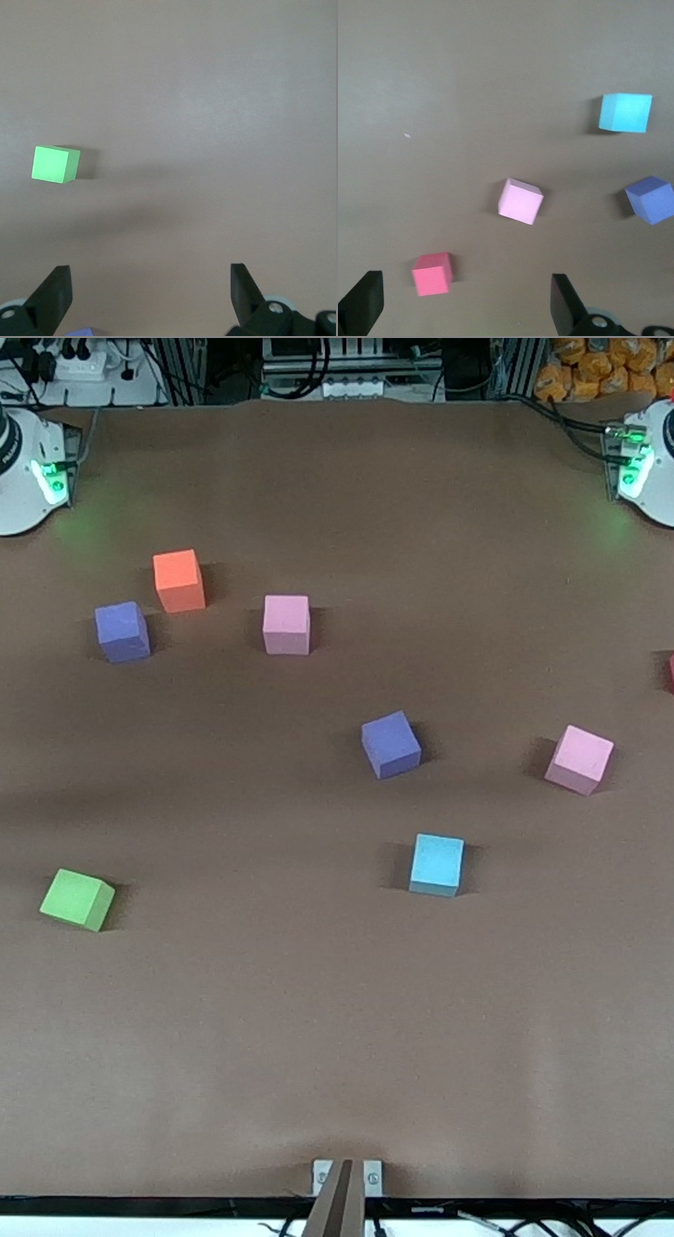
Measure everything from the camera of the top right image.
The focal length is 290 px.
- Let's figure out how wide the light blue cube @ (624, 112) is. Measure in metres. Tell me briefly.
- roughly 0.080 meters
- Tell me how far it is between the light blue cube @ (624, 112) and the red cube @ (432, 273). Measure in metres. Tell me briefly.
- 0.454 meters
